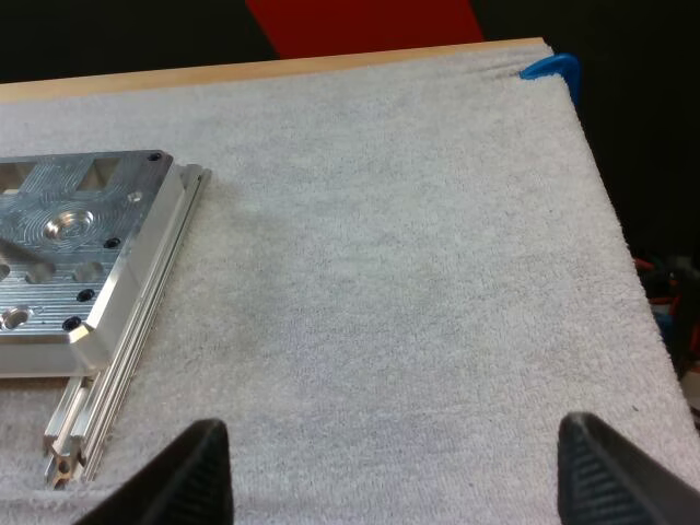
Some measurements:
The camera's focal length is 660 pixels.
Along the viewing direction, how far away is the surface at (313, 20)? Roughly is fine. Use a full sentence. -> The depth of the surface at (313, 20) is 99 centimetres.
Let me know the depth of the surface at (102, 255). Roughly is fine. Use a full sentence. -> Along the camera's viewing axis, the surface at (102, 255) is 42 centimetres out.
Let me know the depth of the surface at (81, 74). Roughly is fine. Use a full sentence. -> The surface at (81, 74) sits 107 centimetres from the camera.
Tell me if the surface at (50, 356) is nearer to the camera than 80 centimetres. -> Yep
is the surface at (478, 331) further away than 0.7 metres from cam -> Nope
